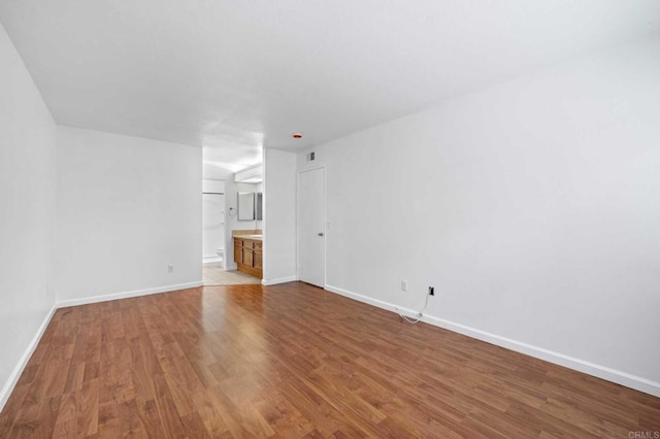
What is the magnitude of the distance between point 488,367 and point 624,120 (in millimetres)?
2158

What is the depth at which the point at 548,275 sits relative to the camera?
2.48 metres

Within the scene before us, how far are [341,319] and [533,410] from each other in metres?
1.99

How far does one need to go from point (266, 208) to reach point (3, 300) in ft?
11.4

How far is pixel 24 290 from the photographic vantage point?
8.13 feet

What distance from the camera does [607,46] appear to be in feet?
7.12

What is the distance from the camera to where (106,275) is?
425 centimetres

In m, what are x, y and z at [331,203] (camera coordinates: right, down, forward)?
(0.03, -0.26, 4.75)

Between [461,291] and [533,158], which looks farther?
[461,291]

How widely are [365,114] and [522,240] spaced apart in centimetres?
217

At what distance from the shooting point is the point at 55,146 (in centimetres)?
382

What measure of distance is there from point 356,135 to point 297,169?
1621 millimetres

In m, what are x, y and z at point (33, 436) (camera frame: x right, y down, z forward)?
(-1.69, 1.23, 1.65)

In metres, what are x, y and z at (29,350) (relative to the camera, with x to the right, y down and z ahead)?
(-2.65, 1.16, 2.55)

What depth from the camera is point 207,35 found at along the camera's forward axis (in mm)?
1999

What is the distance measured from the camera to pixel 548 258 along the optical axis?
249 cm

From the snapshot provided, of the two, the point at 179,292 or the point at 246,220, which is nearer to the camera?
the point at 179,292

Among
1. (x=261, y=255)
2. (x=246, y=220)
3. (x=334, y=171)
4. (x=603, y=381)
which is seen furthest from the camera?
(x=246, y=220)

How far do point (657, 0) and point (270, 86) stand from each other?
2.71 metres

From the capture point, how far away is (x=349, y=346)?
109 inches

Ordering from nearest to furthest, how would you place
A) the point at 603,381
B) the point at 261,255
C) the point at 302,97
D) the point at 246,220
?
the point at 603,381 < the point at 302,97 < the point at 261,255 < the point at 246,220

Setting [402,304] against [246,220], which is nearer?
[402,304]

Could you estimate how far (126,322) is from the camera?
11.2 feet
